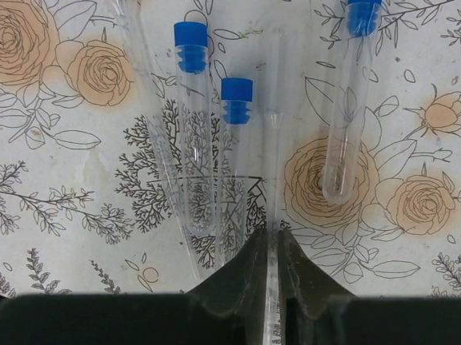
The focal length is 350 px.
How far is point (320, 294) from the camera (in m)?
0.079
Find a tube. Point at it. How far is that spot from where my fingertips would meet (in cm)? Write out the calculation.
Where the fingertips would meet: at (272, 238), depth ~ 14.9 cm
Tube: at (347, 123), depth ~ 14.3 cm
Forward = object depth - fingertip depth = 14.3 - 14.9 = -0.6 cm
Right of the fingertips ~ 3.1 cm
Down from the fingertips ~ -4.8 cm
Straight-line distance = sqrt(forward**2 + right**2 + down**2) = sqrt((-0.6)**2 + 3.1**2 + (-4.8)**2) = 5.7 cm
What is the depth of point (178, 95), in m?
0.145
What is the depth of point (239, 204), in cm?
15.2
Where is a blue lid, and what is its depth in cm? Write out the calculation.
Location: (190, 29)
Edges: (174, 34), (206, 34)
Span in pixels = 206 - 174 = 32 px
Physical span ~ 1.2 cm
Depth = focal length * physical span / span in pixels = 350 * 1.2 / 32 = 13.1 cm
